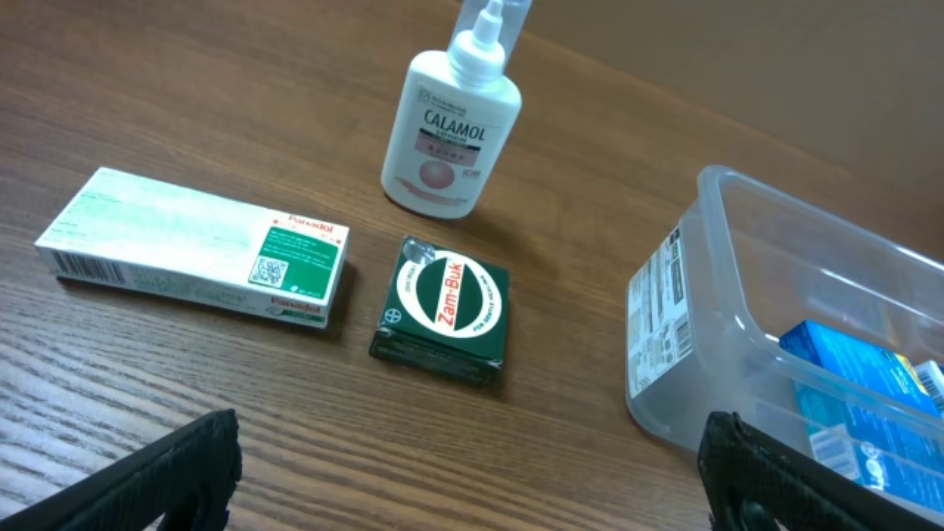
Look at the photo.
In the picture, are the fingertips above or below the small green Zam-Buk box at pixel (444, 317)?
Below.
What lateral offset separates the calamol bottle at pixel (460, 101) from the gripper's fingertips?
0.2 inches to the left.
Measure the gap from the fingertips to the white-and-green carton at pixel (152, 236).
7.3 inches.
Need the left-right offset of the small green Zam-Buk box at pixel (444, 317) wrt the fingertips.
0.5 inches to the left.
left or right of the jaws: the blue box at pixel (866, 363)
Right.
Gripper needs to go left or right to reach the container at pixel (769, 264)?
Right.
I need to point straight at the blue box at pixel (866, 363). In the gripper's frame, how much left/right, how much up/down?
10.0 inches to the right, then 4.7 inches down.
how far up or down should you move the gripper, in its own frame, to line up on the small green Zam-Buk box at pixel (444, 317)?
2.0 inches down.
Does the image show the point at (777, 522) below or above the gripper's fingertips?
Below.
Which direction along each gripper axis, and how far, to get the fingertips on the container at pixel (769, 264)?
7.5 inches to the right, then 2.4 inches down, then 8.0 inches forward.
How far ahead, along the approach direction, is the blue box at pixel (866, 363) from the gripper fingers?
6.9 inches.
